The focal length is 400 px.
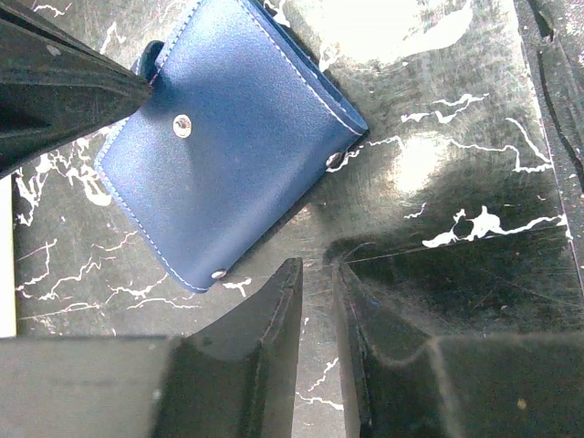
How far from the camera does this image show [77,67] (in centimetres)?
10.8

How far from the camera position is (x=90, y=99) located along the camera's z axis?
4.87 inches

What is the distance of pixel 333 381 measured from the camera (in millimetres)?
167

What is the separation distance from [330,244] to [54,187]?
174 mm

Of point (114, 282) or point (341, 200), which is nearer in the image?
point (341, 200)

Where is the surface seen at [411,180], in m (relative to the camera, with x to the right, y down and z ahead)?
(0.042, -0.014, 0.136)

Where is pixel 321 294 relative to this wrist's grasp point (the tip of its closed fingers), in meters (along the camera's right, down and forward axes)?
(0.004, 0.012, 0.013)

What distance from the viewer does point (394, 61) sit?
0.131 meters

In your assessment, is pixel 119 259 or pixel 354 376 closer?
pixel 354 376

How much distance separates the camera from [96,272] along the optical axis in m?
0.233

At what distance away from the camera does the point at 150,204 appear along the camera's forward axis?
0.571 feet

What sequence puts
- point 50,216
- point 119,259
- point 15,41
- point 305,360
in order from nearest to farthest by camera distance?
point 15,41, point 305,360, point 119,259, point 50,216

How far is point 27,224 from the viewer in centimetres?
25.6

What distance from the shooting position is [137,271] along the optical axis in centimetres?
21.5

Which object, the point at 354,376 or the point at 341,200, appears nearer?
the point at 354,376

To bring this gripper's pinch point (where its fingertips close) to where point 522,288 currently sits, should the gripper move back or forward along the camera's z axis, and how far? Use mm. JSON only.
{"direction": "back", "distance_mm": 25}

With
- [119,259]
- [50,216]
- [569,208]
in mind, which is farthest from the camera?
[50,216]

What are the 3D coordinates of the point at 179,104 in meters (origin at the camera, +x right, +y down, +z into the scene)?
(-0.043, -0.044, 0.156)

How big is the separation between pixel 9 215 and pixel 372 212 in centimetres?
23.5

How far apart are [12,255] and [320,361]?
0.218 meters

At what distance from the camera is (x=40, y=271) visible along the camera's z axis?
0.260 meters

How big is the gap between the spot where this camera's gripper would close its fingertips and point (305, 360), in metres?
0.049

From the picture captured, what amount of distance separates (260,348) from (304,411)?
127 millimetres

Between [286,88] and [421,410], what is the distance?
0.115 meters

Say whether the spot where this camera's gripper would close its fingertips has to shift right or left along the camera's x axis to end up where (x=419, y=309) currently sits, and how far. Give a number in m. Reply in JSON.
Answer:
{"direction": "right", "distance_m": 0.038}

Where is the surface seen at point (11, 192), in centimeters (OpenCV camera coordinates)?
(-17.5, -1.6, 25.8)

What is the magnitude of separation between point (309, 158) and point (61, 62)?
74 millimetres
